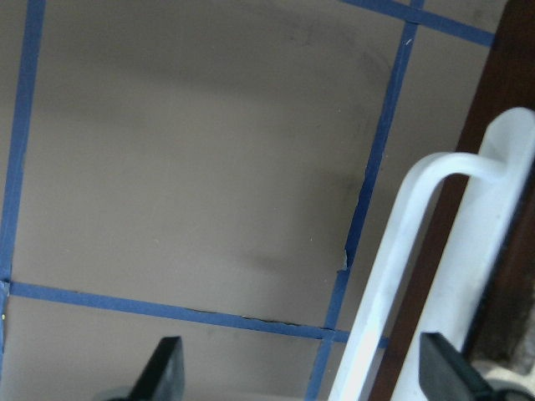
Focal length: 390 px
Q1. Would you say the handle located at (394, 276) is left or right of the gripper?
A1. right

